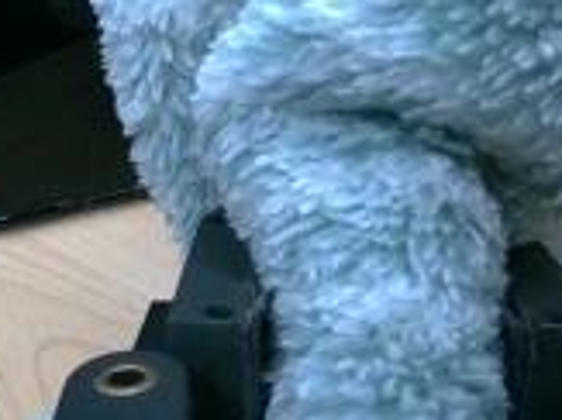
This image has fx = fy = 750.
camera range to the fluffy pale-blue cloth @ (429, 87) (inches)	3.1
Euclidean point (91, 308)–point (401, 342) (inches)	4.4
the fluffy pale-blue cloth @ (429, 87) ↔ point (284, 301) distance (inches)	1.1
point (374, 401) depth (from camera) (inches)	3.0
